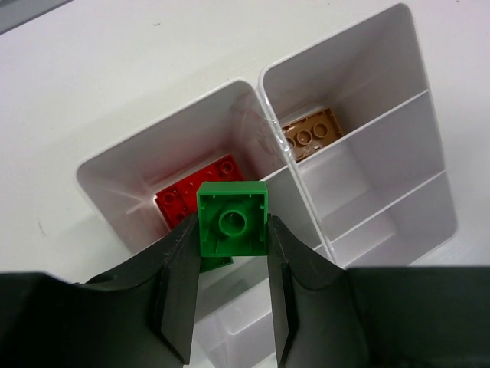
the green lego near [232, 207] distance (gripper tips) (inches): 0.4
